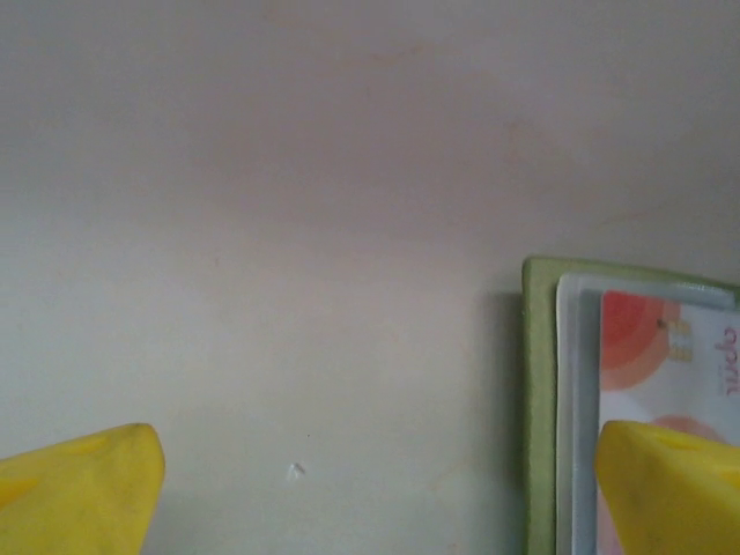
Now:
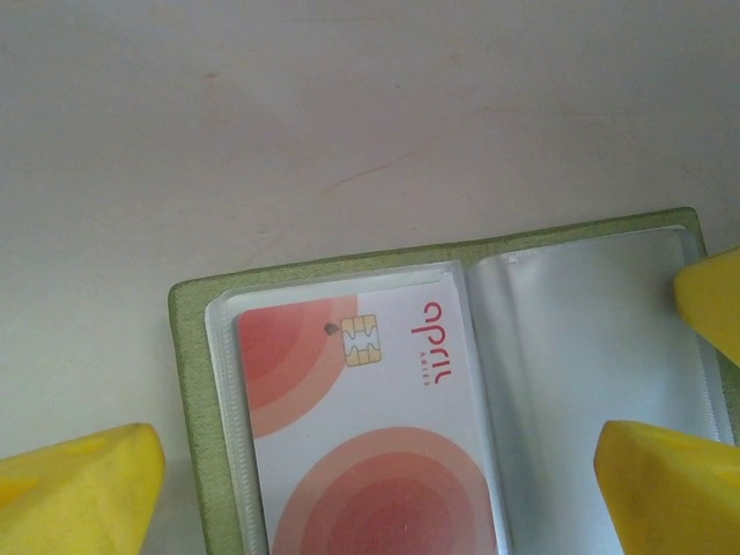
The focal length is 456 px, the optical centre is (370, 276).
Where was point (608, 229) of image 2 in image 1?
out of view
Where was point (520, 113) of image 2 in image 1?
out of view
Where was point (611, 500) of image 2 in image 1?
on the gripper
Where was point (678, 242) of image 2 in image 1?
out of view
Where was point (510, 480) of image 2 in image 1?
out of view
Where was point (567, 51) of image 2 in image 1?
out of view
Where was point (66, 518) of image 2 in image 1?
on the gripper
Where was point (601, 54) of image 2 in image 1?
out of view
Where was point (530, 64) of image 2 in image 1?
out of view
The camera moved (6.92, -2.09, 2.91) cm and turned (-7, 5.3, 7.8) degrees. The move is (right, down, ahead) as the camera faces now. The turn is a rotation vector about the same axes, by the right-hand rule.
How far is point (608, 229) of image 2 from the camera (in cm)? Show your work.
Match in image 1: out of view, so can't triangulate
Estimated depth ≈ 13.8 cm
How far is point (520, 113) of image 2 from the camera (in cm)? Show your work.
Match in image 1: out of view, so can't triangulate
Estimated depth ≈ 13.9 cm
